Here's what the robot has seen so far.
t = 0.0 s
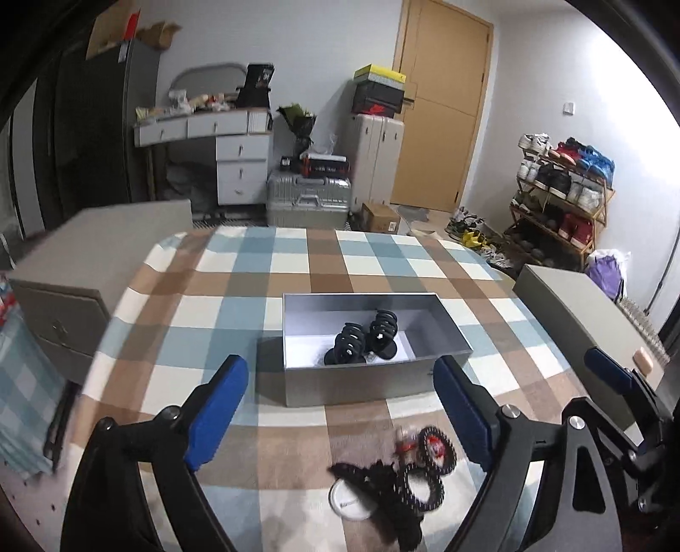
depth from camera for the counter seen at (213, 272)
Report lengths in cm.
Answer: about 38.1 cm
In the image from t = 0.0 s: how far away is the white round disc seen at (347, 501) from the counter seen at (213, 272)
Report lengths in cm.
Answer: about 36.3 cm
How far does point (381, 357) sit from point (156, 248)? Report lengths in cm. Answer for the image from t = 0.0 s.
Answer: about 41.9 cm
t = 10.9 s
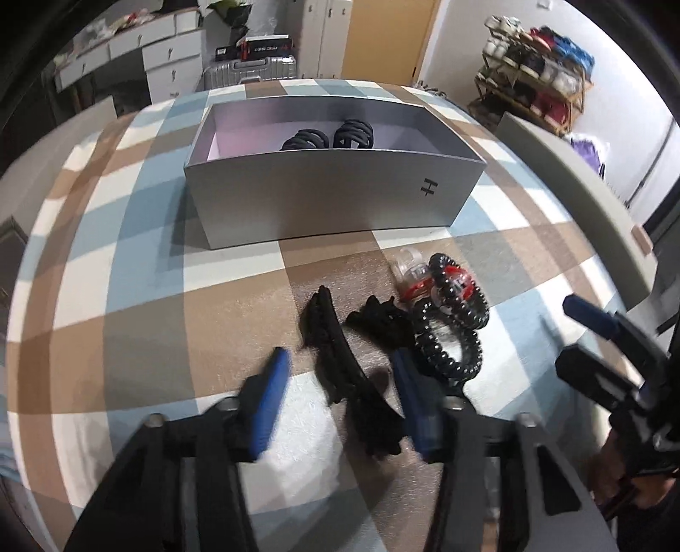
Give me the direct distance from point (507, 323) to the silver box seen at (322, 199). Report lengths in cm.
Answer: about 14.6 cm
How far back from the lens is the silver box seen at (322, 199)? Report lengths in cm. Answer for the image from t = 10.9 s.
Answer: about 14.0 cm
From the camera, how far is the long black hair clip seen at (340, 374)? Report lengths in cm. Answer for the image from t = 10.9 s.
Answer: about 11.8 cm
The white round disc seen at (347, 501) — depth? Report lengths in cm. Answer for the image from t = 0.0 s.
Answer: about 15.9 cm
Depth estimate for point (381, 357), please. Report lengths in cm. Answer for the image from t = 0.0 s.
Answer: about 28.1 cm
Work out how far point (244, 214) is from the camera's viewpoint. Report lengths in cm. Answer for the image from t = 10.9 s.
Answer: about 13.4 cm
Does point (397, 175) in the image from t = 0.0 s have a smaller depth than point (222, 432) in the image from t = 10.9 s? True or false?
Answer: false
